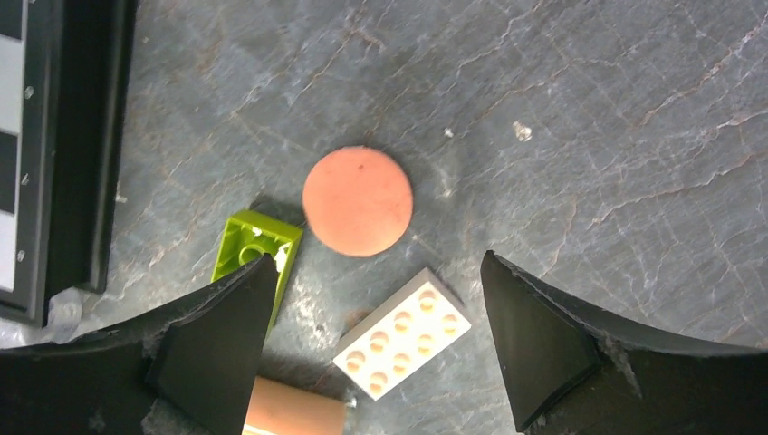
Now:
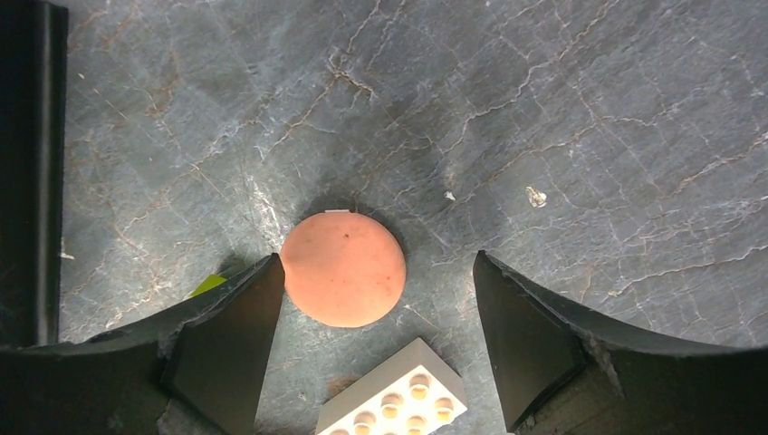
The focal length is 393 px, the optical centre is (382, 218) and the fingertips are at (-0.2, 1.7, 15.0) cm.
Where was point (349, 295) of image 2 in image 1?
[363, 223]
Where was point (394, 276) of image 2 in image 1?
[402, 203]
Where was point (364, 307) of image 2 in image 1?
[377, 234]
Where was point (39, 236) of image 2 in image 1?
[100, 182]
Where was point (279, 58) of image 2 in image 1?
[305, 19]
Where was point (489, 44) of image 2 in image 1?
[475, 2]
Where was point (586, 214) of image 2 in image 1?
[567, 145]
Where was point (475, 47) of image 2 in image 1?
[463, 5]
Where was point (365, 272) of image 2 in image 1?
[377, 200]
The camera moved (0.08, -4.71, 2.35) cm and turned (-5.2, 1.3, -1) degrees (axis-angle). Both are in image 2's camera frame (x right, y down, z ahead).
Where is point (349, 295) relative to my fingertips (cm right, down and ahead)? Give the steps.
Same point in image 1: (363, 223)
Lens distortion: small
Without the rotation = (363, 223) rotated by (5.2, -1.3, 1) degrees = (354, 187)
Disparity in y = 187 - 295 = -108 px
Pixels from centre = 187 - 218 = -31 px
Depth = (focal length * move down - pixels from centre * move ahead) / disparity = (393 * (-4.71) - (-31) * 2.35) / (-108) = (-1851.03 - (-72.85)) / (-108) = -1778.18 / (-108) = 16.5 cm
Right of the camera = (x - centre x) * depth / focal length = (349 - 382) * 16.5 / 393 = -1.4 cm
Down from the camera = (y - centre y) * depth / focal length = (295 - 218) * 16.5 / 393 = 3.2 cm
Offset = (right, down, depth) - fingertips = (-1.4, 3.2, 16.5) - (-0.2, 1.7, 15.0) = (-1.2, 1.5, 1.5) cm
Would closing now pinch that exact spot? no
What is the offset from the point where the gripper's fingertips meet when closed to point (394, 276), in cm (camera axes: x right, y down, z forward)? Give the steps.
Same point in image 1: (402, 203)
Lens distortion: small
Without the rotation = (402, 203) rotated by (5.2, -1.3, 1) degrees = (394, 167)
Disparity in y = 167 - 276 = -109 px
Pixels from centre = 167 - 218 = -51 px
Depth = (focal length * move down - pixels from centre * move ahead) / disparity = (393 * (-4.71) - (-51) * 2.35) / (-109) = (-1851.03 - (-119.85)) / (-109) = -1731.18 / (-109) = 15.9 cm
Right of the camera = (x - centre x) * depth / focal length = (394 - 382) * 15.9 / 393 = 0.5 cm
Down from the camera = (y - centre y) * depth / focal length = (276 - 218) * 15.9 / 393 = 2.3 cm
Offset = (right, down, depth) - fingertips = (0.5, 2.3, 15.9) - (-0.2, 1.7, 15.0) = (0.7, 0.6, 0.9) cm
Would closing now pinch that exact spot? maybe
